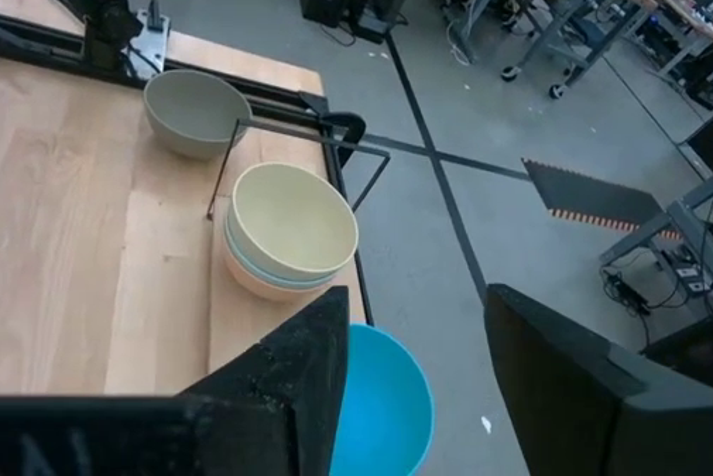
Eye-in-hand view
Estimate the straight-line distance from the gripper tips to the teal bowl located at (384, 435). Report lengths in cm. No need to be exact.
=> My estimate: 38 centimetres.
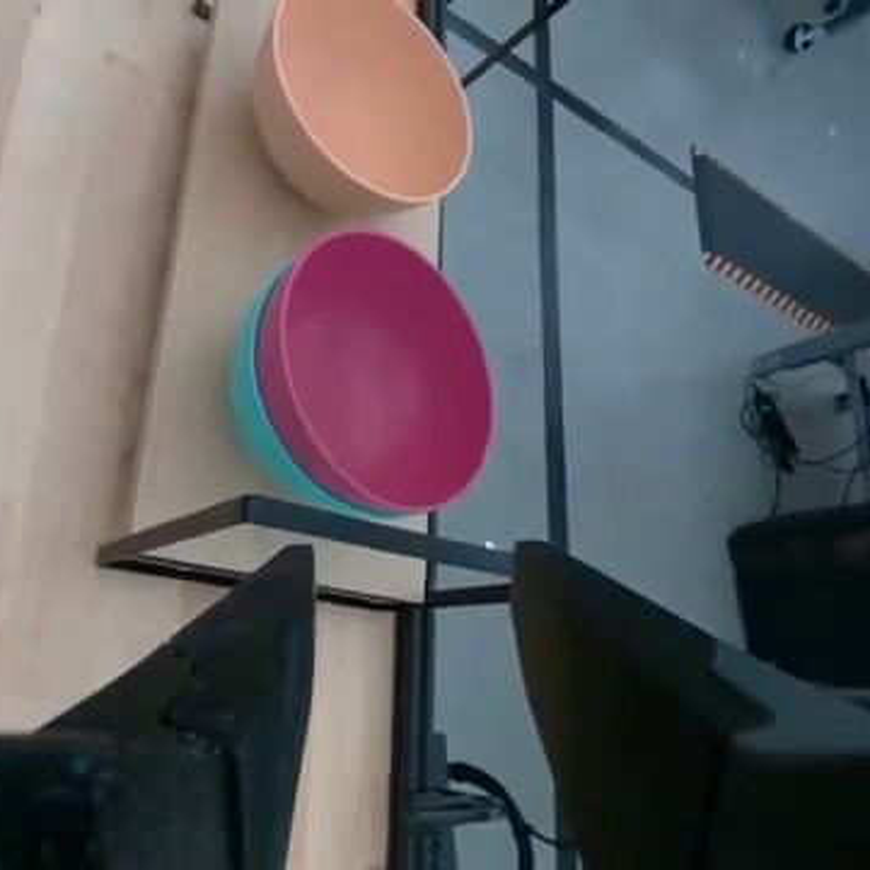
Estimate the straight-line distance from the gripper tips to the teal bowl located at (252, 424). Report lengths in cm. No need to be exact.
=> My estimate: 29 centimetres.
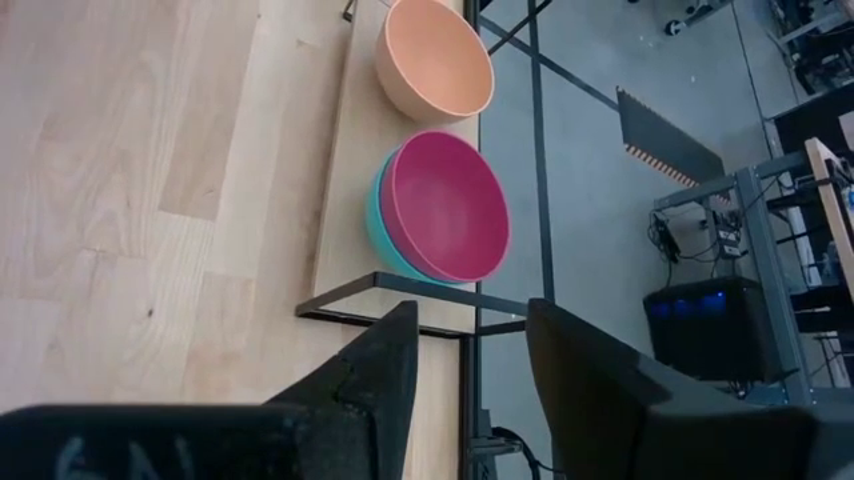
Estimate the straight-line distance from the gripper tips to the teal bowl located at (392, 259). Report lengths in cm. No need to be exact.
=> My estimate: 29 centimetres.
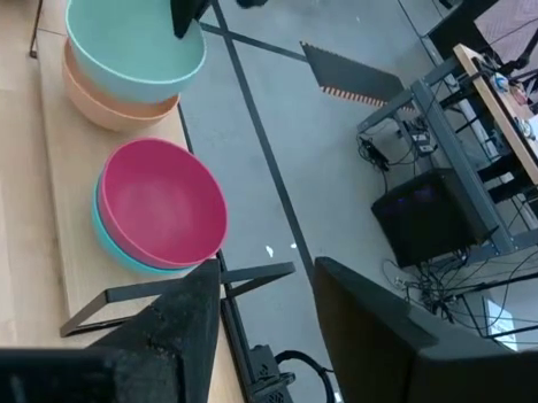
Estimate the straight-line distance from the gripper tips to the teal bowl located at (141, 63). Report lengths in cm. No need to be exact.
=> My estimate: 44 centimetres.
